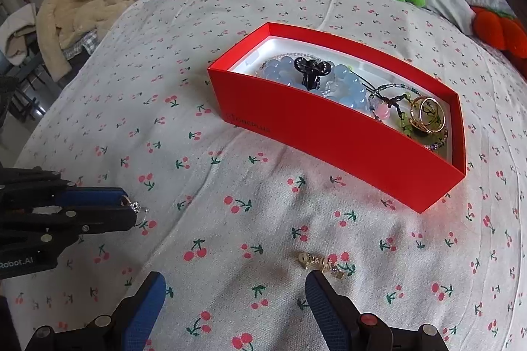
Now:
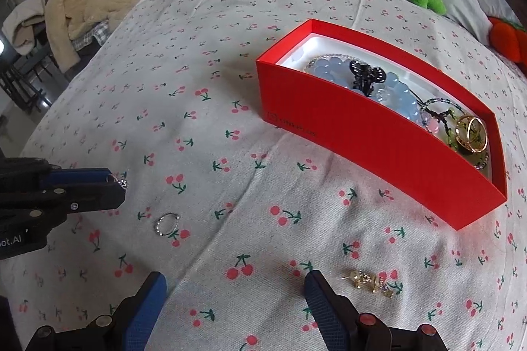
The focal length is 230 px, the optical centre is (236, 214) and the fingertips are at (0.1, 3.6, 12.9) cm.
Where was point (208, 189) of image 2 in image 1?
[172, 184]
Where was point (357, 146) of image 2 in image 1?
[305, 137]
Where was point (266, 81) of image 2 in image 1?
[218, 86]
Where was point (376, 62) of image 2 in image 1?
[330, 57]
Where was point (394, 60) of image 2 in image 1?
[349, 53]
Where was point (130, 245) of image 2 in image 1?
[108, 236]
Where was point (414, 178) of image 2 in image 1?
[363, 162]
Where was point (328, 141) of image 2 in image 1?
[280, 135]
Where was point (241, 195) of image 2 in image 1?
[199, 188]
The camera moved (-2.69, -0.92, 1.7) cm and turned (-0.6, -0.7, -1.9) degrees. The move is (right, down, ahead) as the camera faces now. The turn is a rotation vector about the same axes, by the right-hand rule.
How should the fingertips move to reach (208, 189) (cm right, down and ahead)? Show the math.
Match in image 1: (172, 184)
Lens distortion: too large to triangulate
Depth ~ 14.9 cm
Right of the camera = (x - centre x) * depth / focal length = (208 - 236) * 14.9 / 230 = -1.8 cm
Down from the camera = (y - centre y) * depth / focal length = (189 - 214) * 14.9 / 230 = -1.6 cm
From the fingertips = (right, down, depth) - fingertips = (-1.8, -1.6, 14.9) - (0.1, 3.6, 12.9) = (-1.9, -5.2, 2.0) cm
Between the fingers? no
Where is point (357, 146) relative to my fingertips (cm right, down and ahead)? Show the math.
Match in image 1: (305, 137)
Lens distortion: too large to triangulate
Depth ~ 12.7 cm
Right of the camera ~ 7.7 cm
Down from the camera ~ -4.3 cm
From the fingertips = (right, down, depth) - fingertips = (7.7, -4.3, 12.7) - (0.1, 3.6, 12.9) = (7.6, -7.9, -0.2) cm
Between the fingers? no
